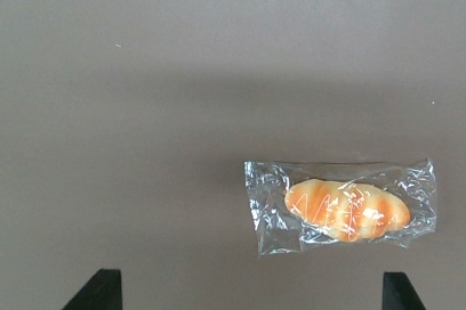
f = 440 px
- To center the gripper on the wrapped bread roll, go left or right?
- Right, no doubt.
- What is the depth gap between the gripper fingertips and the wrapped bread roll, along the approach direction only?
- Around 274mm to go.
